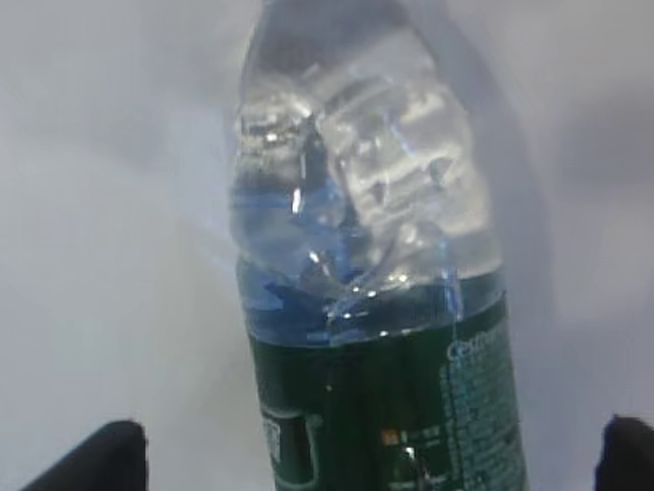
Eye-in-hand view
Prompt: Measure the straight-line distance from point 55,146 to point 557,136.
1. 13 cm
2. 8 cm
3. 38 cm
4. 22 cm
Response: 1

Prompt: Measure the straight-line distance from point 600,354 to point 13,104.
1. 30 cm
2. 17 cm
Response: 2

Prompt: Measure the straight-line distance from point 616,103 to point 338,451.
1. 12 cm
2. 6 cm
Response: 1

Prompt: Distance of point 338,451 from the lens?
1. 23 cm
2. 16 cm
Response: 2

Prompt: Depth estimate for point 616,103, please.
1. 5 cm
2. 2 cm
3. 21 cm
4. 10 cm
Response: 3

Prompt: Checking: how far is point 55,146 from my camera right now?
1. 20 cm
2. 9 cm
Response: 1

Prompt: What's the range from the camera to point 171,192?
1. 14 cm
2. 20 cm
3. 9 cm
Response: 2

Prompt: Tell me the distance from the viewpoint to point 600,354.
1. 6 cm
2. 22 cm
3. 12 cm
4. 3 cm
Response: 2

